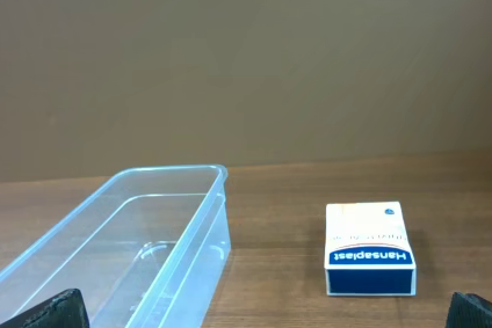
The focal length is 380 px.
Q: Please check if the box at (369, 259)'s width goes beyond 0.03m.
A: Yep
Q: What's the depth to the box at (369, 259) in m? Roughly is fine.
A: From where the picture was taken, the box at (369, 259) is about 0.34m away.
